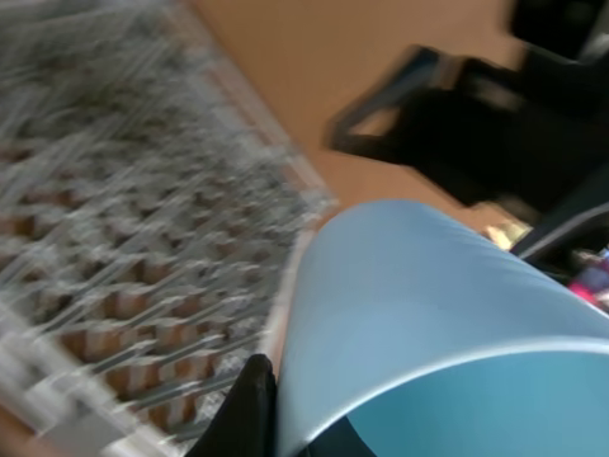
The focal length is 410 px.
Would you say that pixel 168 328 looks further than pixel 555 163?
Yes

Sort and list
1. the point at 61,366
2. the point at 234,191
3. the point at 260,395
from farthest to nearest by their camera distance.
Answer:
the point at 234,191, the point at 61,366, the point at 260,395

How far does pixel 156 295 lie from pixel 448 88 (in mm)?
359

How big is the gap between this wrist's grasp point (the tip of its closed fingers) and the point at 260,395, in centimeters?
2.4

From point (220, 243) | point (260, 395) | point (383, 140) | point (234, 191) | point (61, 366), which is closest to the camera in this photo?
point (260, 395)

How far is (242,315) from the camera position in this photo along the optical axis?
1.733 feet

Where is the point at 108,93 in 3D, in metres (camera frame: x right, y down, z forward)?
(-0.249, -0.172, 0.508)

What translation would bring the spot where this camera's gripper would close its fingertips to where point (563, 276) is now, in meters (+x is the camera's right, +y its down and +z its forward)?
(0.117, -0.014, 0.086)

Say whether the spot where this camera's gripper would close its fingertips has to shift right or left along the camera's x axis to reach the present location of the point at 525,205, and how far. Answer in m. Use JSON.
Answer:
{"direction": "right", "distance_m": 0.116}

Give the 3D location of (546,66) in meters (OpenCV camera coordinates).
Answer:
(0.112, -0.075, 0.196)

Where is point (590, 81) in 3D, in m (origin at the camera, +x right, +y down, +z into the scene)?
(0.128, -0.066, 0.191)

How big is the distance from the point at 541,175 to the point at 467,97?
56mm

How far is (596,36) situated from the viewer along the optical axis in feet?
0.57

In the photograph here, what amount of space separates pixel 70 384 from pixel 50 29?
0.40m

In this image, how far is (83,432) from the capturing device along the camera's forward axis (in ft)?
0.93

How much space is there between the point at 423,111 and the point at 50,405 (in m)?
0.31

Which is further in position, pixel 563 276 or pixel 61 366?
pixel 61 366

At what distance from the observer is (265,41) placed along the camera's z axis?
2.453 feet

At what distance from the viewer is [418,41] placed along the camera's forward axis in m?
0.74

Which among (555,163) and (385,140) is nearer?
(555,163)

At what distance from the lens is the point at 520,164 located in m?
0.21

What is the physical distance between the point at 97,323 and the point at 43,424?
4.32 inches

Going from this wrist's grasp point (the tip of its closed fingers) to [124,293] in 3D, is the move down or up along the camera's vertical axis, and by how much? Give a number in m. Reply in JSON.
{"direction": "down", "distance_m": 0.034}

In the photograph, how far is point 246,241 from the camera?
1.972 feet

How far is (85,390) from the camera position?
28.1 centimetres

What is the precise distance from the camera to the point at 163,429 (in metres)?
0.39

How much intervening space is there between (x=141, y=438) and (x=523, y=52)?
340 mm
